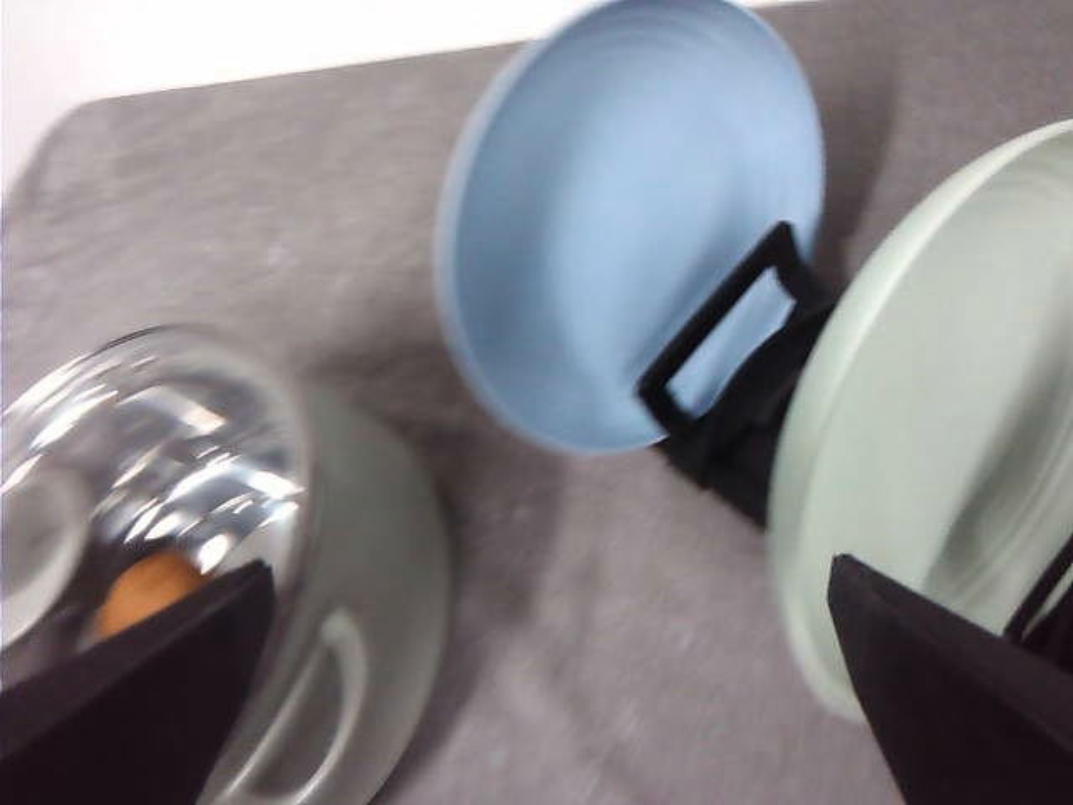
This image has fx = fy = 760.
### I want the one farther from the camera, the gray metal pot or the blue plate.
The gray metal pot

